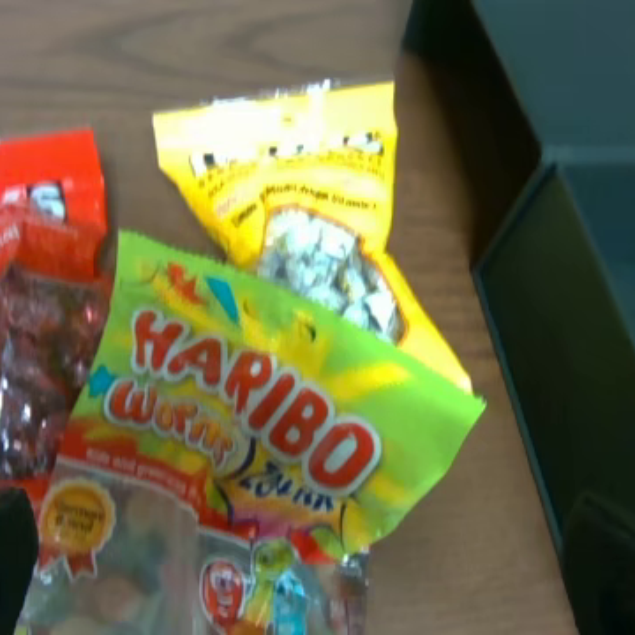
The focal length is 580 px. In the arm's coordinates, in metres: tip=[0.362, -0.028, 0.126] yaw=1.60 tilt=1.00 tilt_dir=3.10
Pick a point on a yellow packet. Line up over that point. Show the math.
Yellow packet: pixel (277, 161)
Spot straight below the gripper: (254, 588)
Error right in the image ≈ 0.002 m
Error up in the image ≈ 0.171 m
Image right, in the arm's axes = (cos(yaw), sin(yaw)) = (cos(1.60), sin(1.60)) = (-0.029, 1.000)
Image up, in the arm's axes = (-sin(yaw), cos(yaw)) = (-1.000, -0.029)
Move = error right × image right + error up × image up = 0.002 × (-0.029, 1.000) + 0.171 × (-1.000, -0.029) = (-0.171, -0.003) m
New position = tip + move = (0.362, -0.028) + (-0.171, -0.003) = (0.191, -0.031) m
Length of the move = √((-0.171)² + (-0.003)²) = 0.171 m
Already lined up (within 0.02 m)? 0.171 ≥ 0.02, so no
